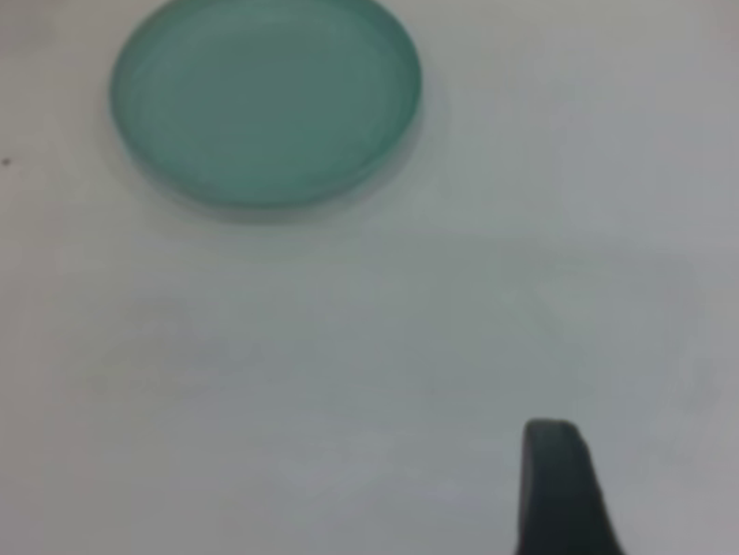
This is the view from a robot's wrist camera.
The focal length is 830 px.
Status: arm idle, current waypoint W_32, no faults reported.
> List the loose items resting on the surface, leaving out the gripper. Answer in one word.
Plate
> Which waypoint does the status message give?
Waypoint W_32
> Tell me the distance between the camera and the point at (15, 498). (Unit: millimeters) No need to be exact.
425
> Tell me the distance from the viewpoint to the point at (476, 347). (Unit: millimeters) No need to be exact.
467
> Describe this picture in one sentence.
A round green plate sits on a pale, plain surface, with a dark gripper finger poking in from the bottom edge.
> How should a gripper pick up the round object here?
Grip it gently by the rim and keep it level while lifting.
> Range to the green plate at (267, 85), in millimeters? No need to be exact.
561
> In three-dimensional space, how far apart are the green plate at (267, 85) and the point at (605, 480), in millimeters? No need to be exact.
329
